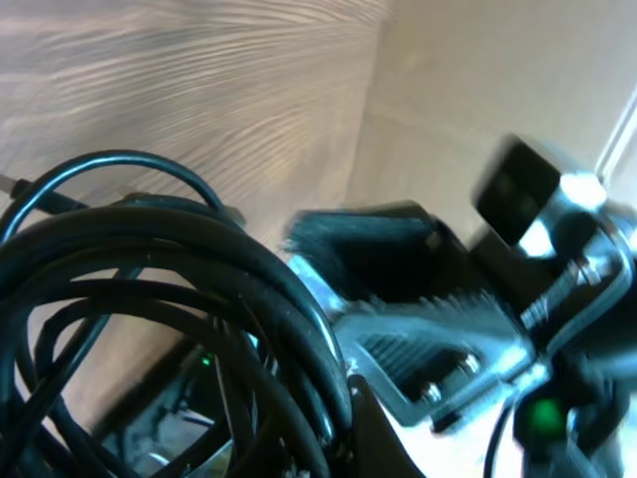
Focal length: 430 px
Is the spot at (224, 68) at less than 10 cm from the camera? No.
Give the depth of the spot at (531, 457) relative to the camera. Approx. 26.8 cm.
Tell me: the spot at (348, 227) or the spot at (434, 118), which is nearer the camera? The spot at (348, 227).
Which is further into the scene, the spot at (23, 85) or the spot at (235, 294)? The spot at (23, 85).
How far from the camera would you say the spot at (129, 235) is? Approx. 7.0 cm.
